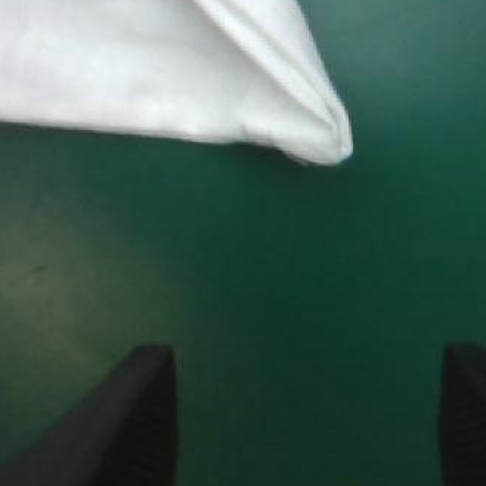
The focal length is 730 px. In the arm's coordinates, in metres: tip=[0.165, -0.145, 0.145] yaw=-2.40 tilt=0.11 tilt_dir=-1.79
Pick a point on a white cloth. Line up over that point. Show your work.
White cloth: pixel (92, 8)
Spot straight below the gripper: (286, 242)
Error right in the picture ≈ -0.041 m
Error up in the picture ≈ 0.060 m
Picture right, in the arm's axes = (cos(yaw), sin(yaw)) = (cos(-2.40), sin(-2.40)) = (-0.737, -0.675)
Picture up, in the arm's axes = (-sin(yaw), cos(yaw)) = (0.675, -0.737)
Move = error right · picture right + error up · picture up = -0.041 · (-0.737, -0.675) + 0.060 · (0.675, -0.737) = (0.071, -0.017) m
New position = tip + move = (0.165, -0.145) + (0.071, -0.017) = (0.236, -0.162) m
Distance to move = √(0.071² + (-0.017)²) = 0.073 m
Already lined up (within 0.02 m)? 0.073 ≥ 0.02, so no
